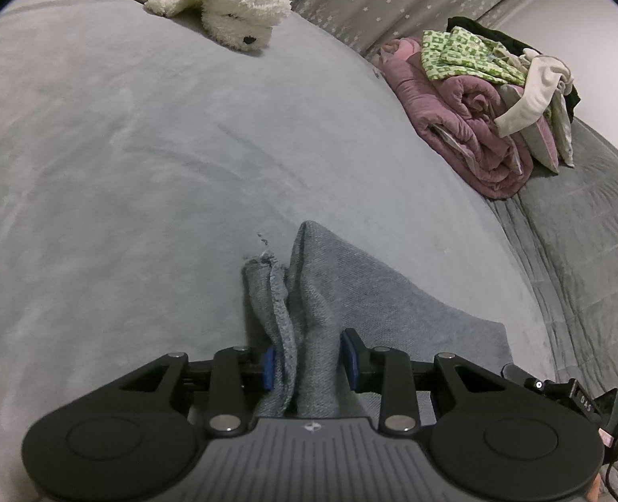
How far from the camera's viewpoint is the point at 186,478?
0.04 m

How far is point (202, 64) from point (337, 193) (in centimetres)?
21.9

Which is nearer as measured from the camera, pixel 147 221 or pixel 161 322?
pixel 161 322

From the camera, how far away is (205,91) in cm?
25.1

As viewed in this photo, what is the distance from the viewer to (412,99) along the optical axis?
872 millimetres

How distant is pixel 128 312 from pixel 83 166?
0.309 feet

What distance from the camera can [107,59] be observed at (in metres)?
0.19

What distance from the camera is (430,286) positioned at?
0.32m

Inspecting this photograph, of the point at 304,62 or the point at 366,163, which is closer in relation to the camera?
the point at 366,163

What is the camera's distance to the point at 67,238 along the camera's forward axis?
4.35 inches

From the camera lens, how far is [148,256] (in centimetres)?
13.8

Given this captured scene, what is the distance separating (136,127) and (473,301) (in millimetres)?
453

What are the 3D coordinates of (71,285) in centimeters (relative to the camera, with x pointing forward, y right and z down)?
(10.3, -10.8, 1.4)

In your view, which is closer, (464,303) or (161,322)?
(161,322)

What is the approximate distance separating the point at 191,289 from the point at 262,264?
41mm

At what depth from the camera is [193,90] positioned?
24.0 centimetres

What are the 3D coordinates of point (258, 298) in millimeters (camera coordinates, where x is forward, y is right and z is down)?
(149, -26, 24)
